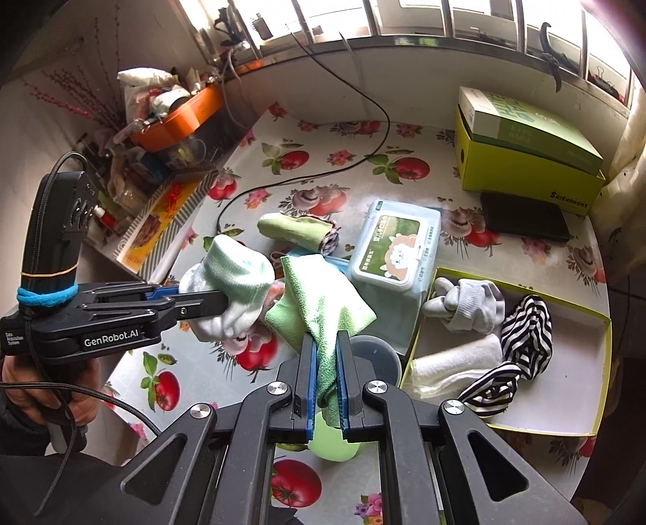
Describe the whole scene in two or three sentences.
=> A black gripper holds a light green cloth over a table covered with a white cloth printed with strawberries and other red fruit. On the table are an open box holding rolled white and striped cloths, a clear plastic container with a bear on its lid, and a stack of boxes with a dark flat object beside it. At the left, a hand holds another black device marked GenrobotAI, and a window lets in light at the back.
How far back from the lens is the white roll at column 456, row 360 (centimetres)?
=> I'd estimate 21.1 cm.
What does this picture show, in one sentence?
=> It shows a black gripper holding a light green cloth above a fruit-patterned table with rolled cloths, boxes and a plastic container on it.
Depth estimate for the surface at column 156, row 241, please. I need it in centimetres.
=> Maybe 51.2 cm.
